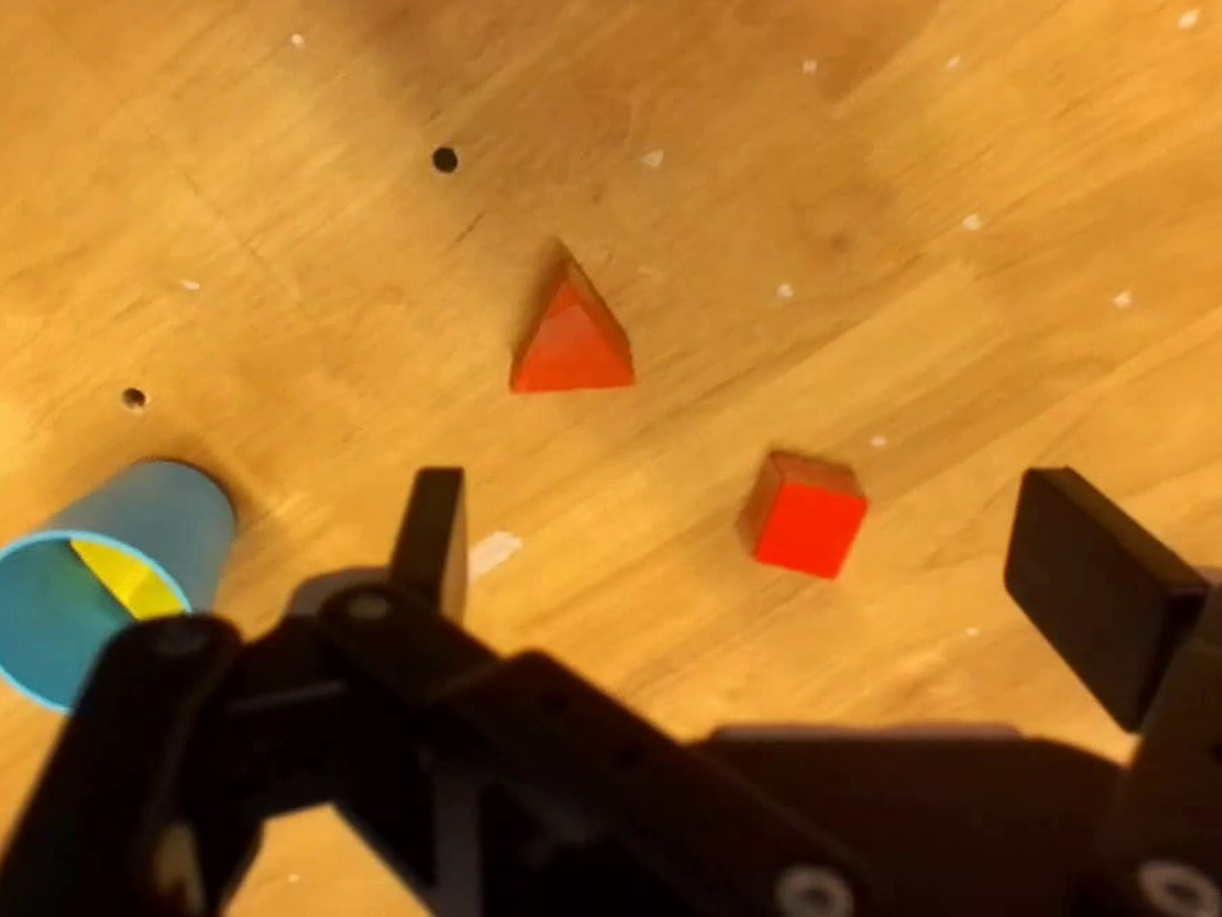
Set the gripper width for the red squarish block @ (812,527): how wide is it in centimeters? 4.6cm
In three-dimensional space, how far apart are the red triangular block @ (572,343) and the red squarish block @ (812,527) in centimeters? 13.1cm
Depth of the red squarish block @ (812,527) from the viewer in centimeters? 42.3cm
